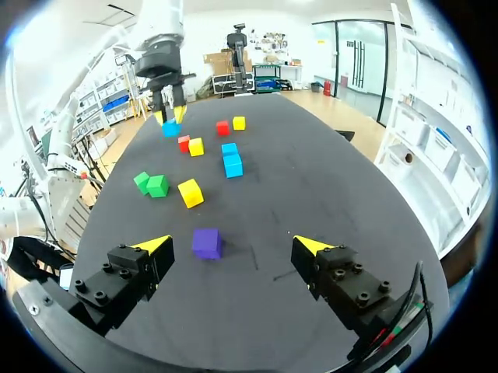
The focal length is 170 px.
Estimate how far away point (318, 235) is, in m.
0.201
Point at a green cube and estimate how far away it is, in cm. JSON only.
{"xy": [158, 186], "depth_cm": 26.4}
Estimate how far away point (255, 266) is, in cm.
18.2
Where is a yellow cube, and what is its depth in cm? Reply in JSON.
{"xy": [189, 189], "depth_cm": 24.8}
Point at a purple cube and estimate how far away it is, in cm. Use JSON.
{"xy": [206, 244], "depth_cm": 17.8}
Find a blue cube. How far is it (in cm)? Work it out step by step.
Pixel: (234, 170)
Edge pixels: (231, 154), (235, 176)
Span in the image = sqrt((235 - 231)**2 + (176 - 154)**2) = 22 px
Physical span ~ 4.2 cm
Depth = focal length * physical span / span in the image = 170 * 4.2 / 22 = 32.5 cm
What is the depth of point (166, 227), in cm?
23.4
